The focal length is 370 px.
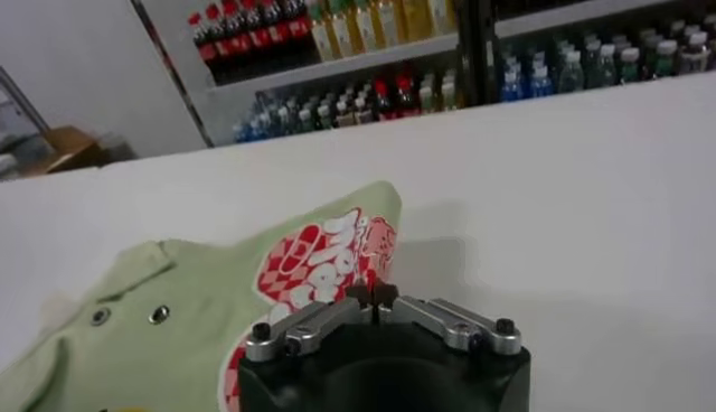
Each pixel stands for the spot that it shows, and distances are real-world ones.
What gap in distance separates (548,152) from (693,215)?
0.406 feet

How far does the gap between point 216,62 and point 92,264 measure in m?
1.079

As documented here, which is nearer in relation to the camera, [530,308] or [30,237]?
[530,308]

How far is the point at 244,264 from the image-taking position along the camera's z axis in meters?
0.326

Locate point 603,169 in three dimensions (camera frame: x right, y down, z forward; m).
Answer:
(0.205, -0.035, 0.312)

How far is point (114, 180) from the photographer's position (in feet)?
1.958

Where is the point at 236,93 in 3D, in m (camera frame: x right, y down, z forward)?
(-0.448, -0.416, 1.317)

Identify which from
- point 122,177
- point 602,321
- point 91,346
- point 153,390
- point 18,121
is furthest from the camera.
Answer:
point 18,121

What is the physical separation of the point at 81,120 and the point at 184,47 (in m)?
1.316

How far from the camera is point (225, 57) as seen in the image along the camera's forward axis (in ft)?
4.202

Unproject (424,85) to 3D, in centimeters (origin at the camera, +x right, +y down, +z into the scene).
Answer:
(20.7, -41.4, 122.9)

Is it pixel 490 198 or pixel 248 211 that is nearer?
pixel 490 198

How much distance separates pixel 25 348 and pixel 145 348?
0.503 feet

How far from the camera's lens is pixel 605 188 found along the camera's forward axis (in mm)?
294

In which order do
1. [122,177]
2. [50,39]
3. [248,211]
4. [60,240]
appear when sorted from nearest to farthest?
[248,211] < [60,240] < [122,177] < [50,39]

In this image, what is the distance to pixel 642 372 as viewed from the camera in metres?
0.188

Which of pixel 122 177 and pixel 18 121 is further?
pixel 18 121

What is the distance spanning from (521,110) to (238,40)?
3.607 feet

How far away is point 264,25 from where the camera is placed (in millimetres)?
1183

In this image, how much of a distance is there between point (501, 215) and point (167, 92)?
2.344 m

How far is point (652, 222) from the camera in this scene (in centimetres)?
25.8

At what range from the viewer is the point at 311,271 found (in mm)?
270

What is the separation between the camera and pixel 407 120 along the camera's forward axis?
1.582ft
